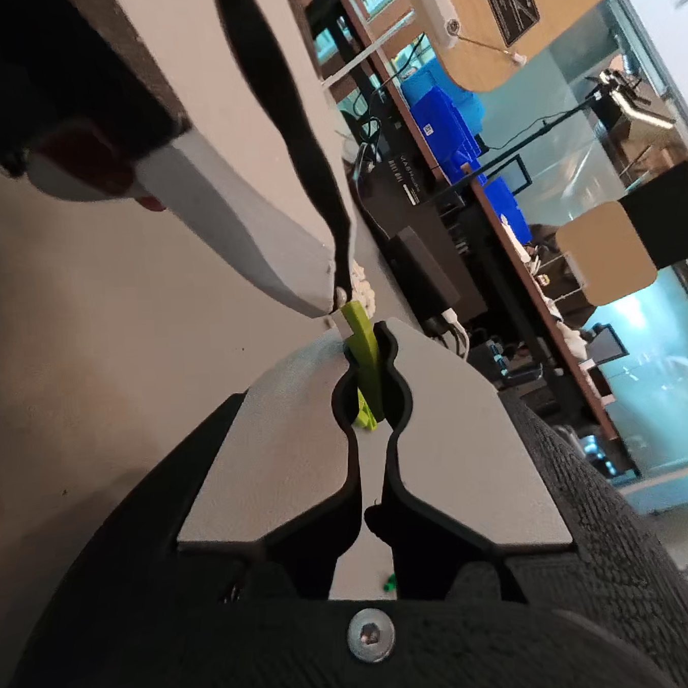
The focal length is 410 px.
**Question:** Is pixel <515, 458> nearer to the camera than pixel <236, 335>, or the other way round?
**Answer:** Pixel <515, 458> is nearer the lens.

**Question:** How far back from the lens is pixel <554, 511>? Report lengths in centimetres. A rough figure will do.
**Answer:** Approximately 7 centimeters.

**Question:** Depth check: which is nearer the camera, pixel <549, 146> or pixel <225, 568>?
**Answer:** Pixel <225, 568>, it seems.

